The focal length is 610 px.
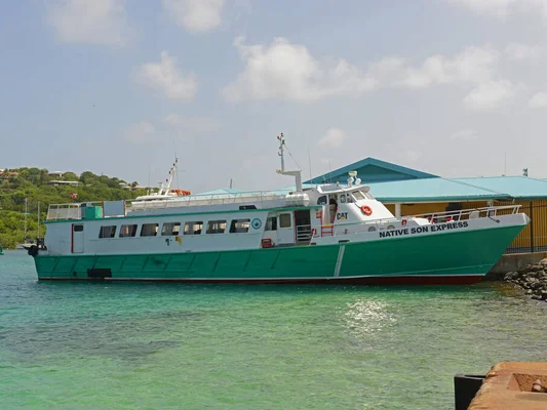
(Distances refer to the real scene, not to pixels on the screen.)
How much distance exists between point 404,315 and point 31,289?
16719 mm

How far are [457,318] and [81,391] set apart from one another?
891cm

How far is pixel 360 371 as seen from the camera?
31.7ft

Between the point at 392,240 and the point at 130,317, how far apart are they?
899 cm

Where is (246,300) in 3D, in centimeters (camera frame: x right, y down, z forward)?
(-81, 293, 1874)

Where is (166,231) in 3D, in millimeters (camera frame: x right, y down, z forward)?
(-4302, 1056, 24798)

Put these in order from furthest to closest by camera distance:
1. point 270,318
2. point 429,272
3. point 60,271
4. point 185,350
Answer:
point 60,271
point 429,272
point 270,318
point 185,350

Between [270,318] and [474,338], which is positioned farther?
[270,318]

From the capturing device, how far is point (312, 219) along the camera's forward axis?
2241cm

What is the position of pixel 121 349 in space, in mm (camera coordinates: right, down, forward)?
(-2959, 2810, 11994)

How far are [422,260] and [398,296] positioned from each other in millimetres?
2571

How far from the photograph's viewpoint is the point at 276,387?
8.94m

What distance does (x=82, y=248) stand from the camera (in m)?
26.8

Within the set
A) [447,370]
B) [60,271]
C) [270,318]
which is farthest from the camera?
[60,271]

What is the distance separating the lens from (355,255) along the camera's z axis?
827 inches

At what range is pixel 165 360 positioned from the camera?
35.6ft

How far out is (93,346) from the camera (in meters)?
12.3

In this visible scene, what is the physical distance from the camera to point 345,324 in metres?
13.9

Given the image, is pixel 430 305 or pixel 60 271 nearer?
pixel 430 305

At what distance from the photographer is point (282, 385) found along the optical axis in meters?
9.02

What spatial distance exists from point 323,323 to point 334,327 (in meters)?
0.61

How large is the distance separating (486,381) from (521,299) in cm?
1356

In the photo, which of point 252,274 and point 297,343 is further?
point 252,274
